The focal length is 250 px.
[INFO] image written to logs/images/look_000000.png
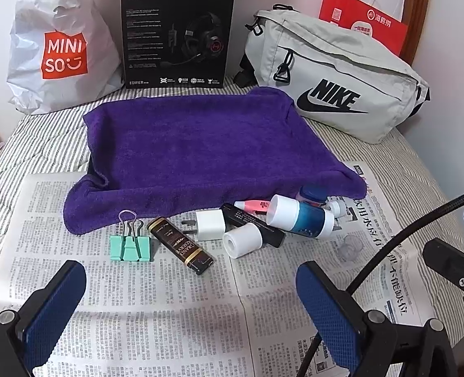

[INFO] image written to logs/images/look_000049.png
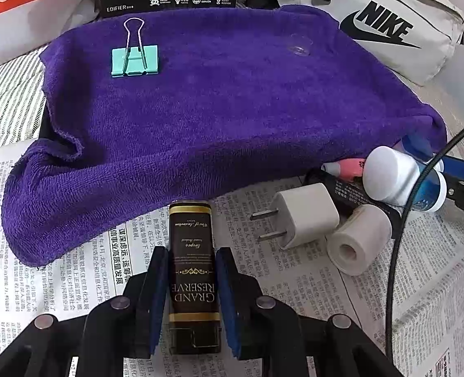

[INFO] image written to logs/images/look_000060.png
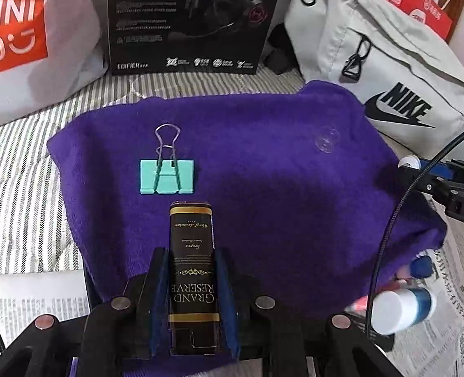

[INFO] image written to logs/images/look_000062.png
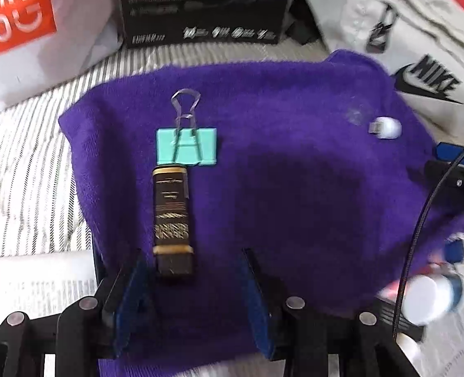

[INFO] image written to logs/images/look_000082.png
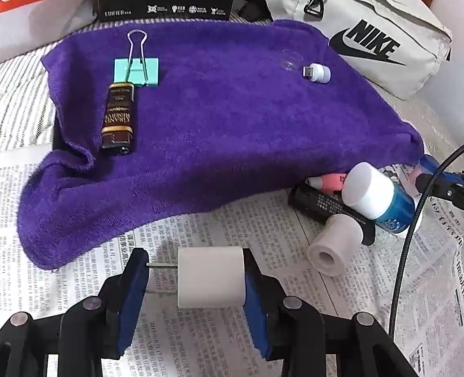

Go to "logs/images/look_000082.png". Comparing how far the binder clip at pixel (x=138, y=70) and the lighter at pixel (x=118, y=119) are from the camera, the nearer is the lighter.
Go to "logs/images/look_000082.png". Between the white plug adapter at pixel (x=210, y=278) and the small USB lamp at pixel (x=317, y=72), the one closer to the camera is the white plug adapter.
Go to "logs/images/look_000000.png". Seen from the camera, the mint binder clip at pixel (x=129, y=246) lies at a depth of 23.1cm.
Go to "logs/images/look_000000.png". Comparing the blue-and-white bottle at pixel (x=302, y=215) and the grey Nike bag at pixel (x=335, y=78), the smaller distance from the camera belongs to the blue-and-white bottle.
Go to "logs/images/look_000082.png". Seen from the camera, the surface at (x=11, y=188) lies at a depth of 12.9cm.
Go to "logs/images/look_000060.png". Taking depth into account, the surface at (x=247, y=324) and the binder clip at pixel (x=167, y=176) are 14.2cm apart.
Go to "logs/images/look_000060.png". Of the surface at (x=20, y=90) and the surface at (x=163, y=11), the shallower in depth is the surface at (x=20, y=90).
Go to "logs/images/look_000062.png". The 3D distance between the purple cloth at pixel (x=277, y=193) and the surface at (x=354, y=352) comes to 13.1cm.
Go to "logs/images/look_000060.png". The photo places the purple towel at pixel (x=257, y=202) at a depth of 21.2cm.
